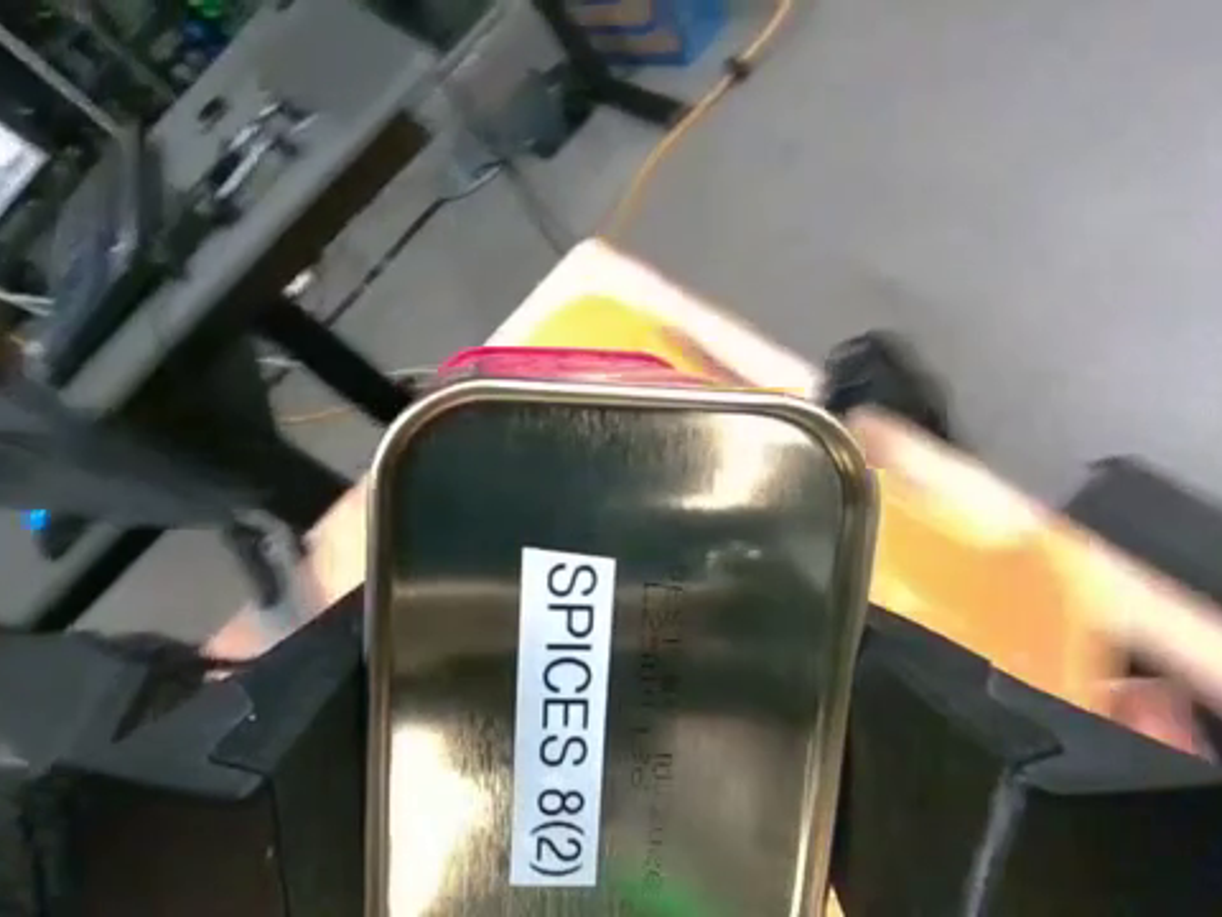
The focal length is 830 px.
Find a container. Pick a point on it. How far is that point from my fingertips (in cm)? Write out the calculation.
Where the fingertips would meet: pixel (592, 600), depth: about 10.9 cm
Container: pixel (619, 526), depth: about 7.7 cm
Ahead = object depth - fingertip depth = 7.7 - 10.9 = -3.2 cm
Right of the fingertips: about -0.1 cm
Down from the fingertips: about -1.2 cm
Distance = sqrt(ahead^2 + right^2 + down^2) = sqrt((-3.2)^2 + (-0.1)^2 + (-1.2)^2) = 3.4 cm
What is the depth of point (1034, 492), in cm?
111.9
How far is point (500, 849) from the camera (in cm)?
8.2
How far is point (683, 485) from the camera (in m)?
0.076
